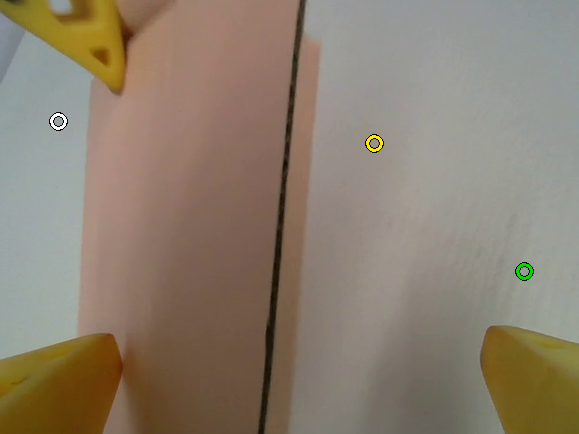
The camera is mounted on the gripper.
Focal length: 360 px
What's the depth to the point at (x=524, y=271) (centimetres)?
15.2 centimeters
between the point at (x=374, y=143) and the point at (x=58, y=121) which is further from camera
the point at (x=58, y=121)
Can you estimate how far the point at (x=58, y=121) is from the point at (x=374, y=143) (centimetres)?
30.8 centimeters
